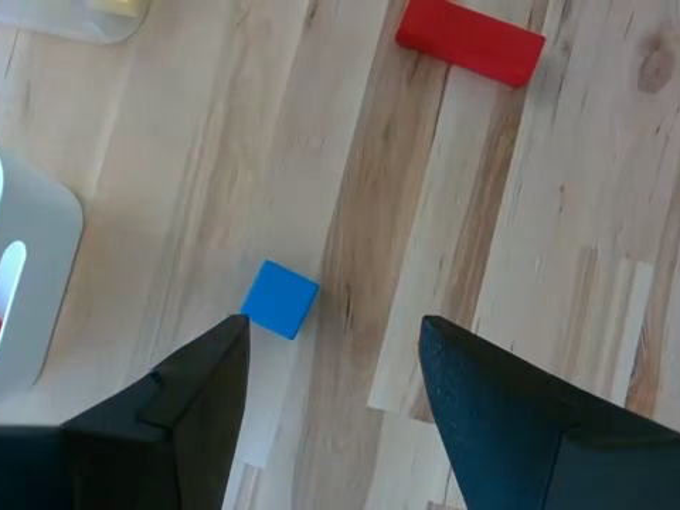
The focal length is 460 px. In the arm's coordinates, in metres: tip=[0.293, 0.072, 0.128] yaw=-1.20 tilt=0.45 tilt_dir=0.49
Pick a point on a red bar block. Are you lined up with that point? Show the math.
Red bar block: at (446, 30)
Where the gripper would land: (334, 318)
Gap right in the picture ≈ 0.062 m
Gap up in the picture ≈ 0.156 m
Picture right, in the arm's axes = (cos(yaw), sin(yaw)) = (cos(-1.20), sin(-1.20)) = (0.362, -0.932)
Picture up, in the arm's axes = (-sin(yaw), cos(yaw)) = (0.932, 0.362)
Move = gap right · picture right + gap up · picture up = 0.062 · (0.362, -0.932) + 0.156 · (0.932, 0.362) = (0.168, -0.001) m
Target = tip + move = (0.293, 0.072) + (0.168, -0.001) = (0.461, 0.071) m
Length of the move = √(0.168² + (-0.001)²) = 0.168 m
Lined up (within 0.02 m)? 0.168 ≥ 0.02, so no
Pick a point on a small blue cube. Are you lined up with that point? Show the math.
Small blue cube: at (284, 291)
Where the gripper would land: (334, 318)
Gap right in the picture ≈ -0.026 m
Gap up in the picture ≈ 0.014 m
Picture right, in the arm's axes = (cos(yaw), sin(yaw)) = (cos(-1.20), sin(-1.20)) = (0.362, -0.932)
Picture up, in the arm's axes = (-sin(yaw), cos(yaw)) = (0.932, 0.362)
Move = gap right · picture right + gap up · picture up = -0.026 · (0.362, -0.932) + 0.014 · (0.932, 0.362) = (0.004, 0.029) m
Target = tip + move = (0.293, 0.072) + (0.004, 0.029) = (0.297, 0.101) m
Length of the move = √(0.004² + 0.029²) = 0.029 m
Lined up (within 0.02 m)? 0.029 ≥ 0.02, so no
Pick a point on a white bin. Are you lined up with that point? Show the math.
White bin: at (9, 221)
Where the gripper would land: (334, 318)
Gap right in the picture ≈ -0.136 m
Gap up in the picture ≈ 0.042 m
Picture right, in the arm's axes = (cos(yaw), sin(yaw)) = (cos(-1.20), sin(-1.20)) = (0.362, -0.932)
Picture up, in the arm's axes = (-sin(yaw), cos(yaw)) = (0.932, 0.362)
Move = gap right · picture right + gap up · picture up = -0.136 · (0.362, -0.932) + 0.042 · (0.932, 0.362) = (-0.010, 0.142) m
Target = tip + move = (0.293, 0.072) + (-0.010, 0.142) = (0.283, 0.214) m
Length of the move = √((-0.010)² + 0.142²) = 0.142 m
Lined up (within 0.02 m)? 0.142 ≥ 0.02, so no
